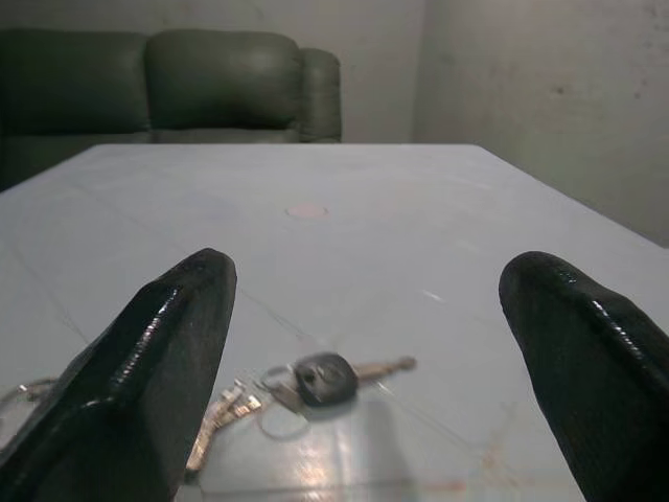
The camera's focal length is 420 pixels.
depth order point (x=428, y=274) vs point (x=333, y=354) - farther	point (x=428, y=274)
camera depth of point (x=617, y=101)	807 mm
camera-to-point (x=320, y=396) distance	233 mm
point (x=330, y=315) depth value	310 mm
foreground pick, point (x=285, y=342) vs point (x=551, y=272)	point (x=551, y=272)
